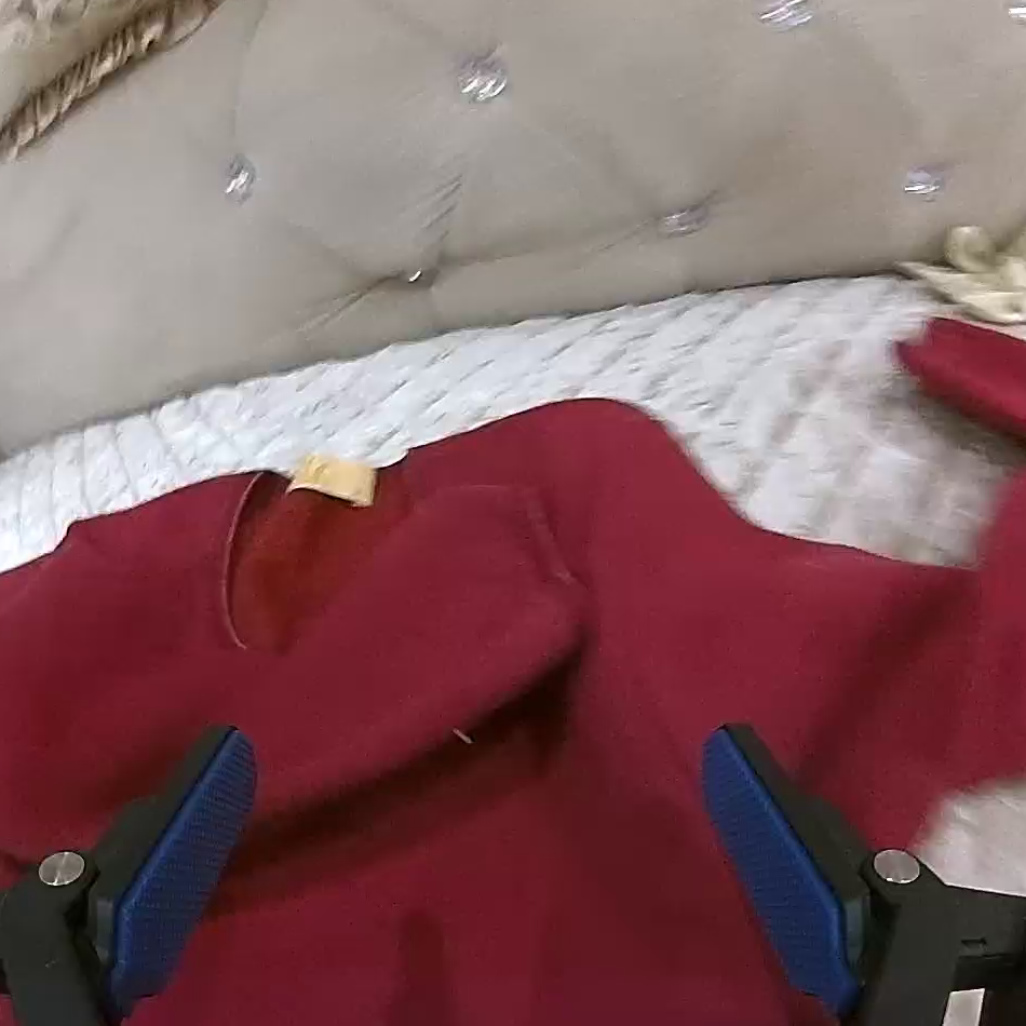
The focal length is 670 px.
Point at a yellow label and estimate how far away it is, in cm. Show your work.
Pixel: (336, 477)
Opposite edges: (296, 471), (374, 487)
Apparent size = √((374 − 296)² + (487 − 471)²) = 80 px
Real size ≈ 3.5 cm
Distance = focal length × real size / apparent size = 670 × 3.5 / 80 = 29.3 cm
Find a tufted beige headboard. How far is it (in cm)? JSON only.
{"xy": [732, 53], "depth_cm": 24.2}
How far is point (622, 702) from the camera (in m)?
0.162
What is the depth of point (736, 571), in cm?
17.5
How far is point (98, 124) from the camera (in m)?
0.320
